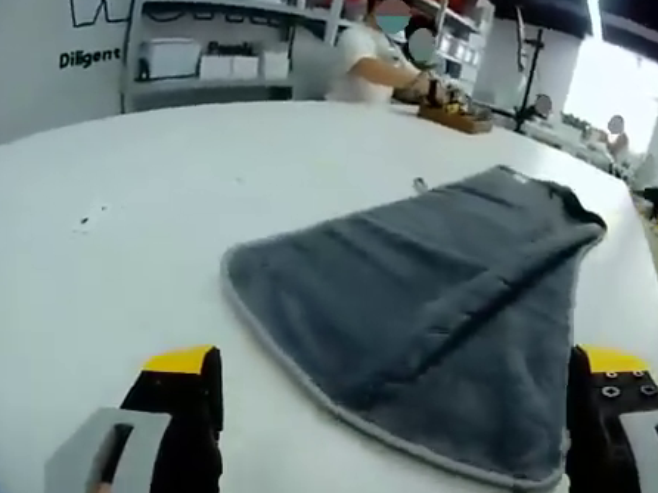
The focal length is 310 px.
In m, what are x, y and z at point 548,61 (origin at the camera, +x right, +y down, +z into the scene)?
(4.038, -3.517, 4.068)

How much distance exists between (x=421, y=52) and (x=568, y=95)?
481.1 cm

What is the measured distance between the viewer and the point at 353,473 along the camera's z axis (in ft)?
0.46

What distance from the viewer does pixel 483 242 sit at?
0.35m

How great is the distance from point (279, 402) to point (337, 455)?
48 millimetres

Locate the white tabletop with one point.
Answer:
(90, 288)

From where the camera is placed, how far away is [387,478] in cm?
13.8

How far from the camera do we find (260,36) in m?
2.30

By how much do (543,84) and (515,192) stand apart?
6009 millimetres

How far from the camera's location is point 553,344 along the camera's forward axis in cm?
21.7

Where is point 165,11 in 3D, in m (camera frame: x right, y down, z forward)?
(-1.376, -1.683, 1.639)

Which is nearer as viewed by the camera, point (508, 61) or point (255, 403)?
point (255, 403)

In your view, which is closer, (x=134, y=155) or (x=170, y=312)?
(x=170, y=312)

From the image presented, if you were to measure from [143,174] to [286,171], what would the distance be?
232 millimetres

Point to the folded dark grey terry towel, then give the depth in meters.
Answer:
[422,303], 0.254 meters

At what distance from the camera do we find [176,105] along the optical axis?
2125mm

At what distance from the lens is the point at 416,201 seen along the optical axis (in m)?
0.43

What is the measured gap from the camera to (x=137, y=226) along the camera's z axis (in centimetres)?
30.4

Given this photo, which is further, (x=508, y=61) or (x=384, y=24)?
(x=508, y=61)
